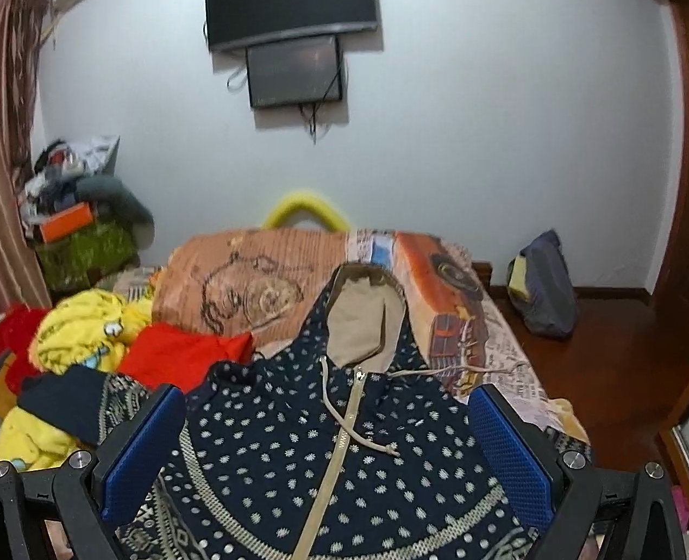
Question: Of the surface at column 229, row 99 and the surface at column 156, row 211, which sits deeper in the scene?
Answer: My answer is the surface at column 156, row 211.

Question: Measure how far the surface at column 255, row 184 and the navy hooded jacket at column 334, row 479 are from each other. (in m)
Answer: Approximately 1.38 m.

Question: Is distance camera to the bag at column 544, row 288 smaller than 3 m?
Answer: Yes.

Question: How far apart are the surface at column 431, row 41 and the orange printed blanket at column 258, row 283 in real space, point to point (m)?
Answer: I'd say 1.21 m.

